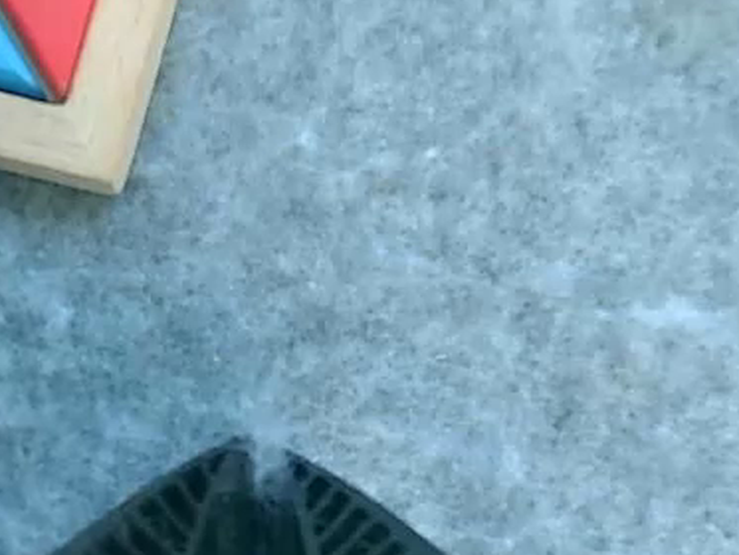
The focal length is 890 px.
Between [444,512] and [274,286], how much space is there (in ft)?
0.141

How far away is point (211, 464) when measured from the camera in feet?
0.386

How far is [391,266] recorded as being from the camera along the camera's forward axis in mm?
140

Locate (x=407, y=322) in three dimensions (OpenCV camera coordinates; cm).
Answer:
(0.6, 0.7, 13.9)

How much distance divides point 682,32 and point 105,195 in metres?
0.097

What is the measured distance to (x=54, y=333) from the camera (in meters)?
0.134

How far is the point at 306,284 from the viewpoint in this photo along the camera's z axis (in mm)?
139

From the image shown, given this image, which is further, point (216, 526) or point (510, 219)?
point (510, 219)

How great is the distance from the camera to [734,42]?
0.151 m

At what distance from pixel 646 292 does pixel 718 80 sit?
37mm

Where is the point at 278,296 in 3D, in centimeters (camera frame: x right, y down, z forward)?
(-1.4, 0.3, 13.8)

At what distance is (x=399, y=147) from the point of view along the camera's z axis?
0.143 metres

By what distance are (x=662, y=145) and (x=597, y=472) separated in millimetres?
53

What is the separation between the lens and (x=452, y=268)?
0.463 ft

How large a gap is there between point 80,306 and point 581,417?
0.259ft

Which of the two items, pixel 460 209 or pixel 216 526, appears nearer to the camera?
pixel 216 526

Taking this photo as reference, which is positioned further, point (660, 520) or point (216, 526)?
point (660, 520)

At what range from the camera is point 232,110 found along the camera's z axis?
14.2cm

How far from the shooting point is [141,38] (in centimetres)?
13.3

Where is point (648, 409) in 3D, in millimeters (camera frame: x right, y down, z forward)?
(43, 20, 141)
